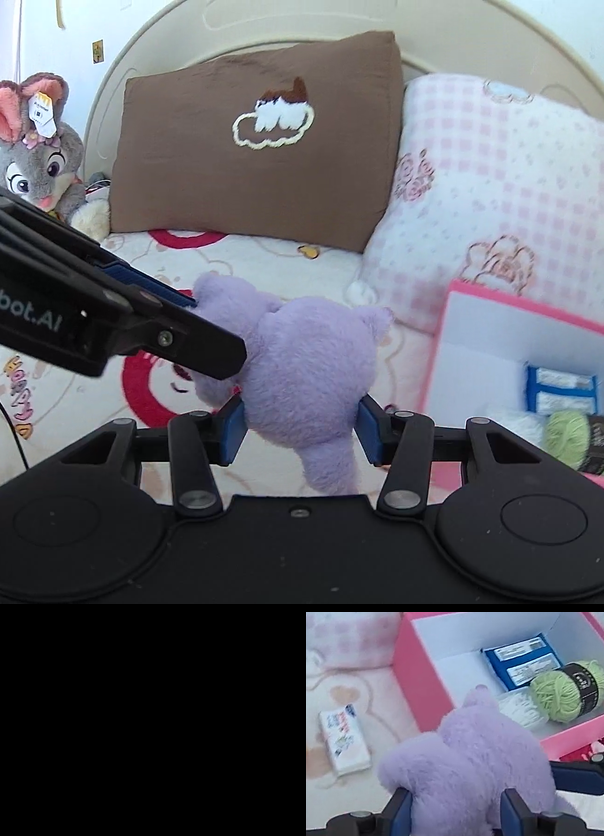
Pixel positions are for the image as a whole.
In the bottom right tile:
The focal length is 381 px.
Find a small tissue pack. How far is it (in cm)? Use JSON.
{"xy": [345, 741], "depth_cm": 42.7}
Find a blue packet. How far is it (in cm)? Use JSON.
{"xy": [523, 659], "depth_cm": 57.0}
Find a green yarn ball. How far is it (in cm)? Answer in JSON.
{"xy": [571, 687], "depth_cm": 49.3}
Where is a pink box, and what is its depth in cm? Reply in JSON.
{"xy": [431, 695], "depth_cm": 41.8}
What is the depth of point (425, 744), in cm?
16.5
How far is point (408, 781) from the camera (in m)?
0.151
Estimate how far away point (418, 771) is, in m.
0.153
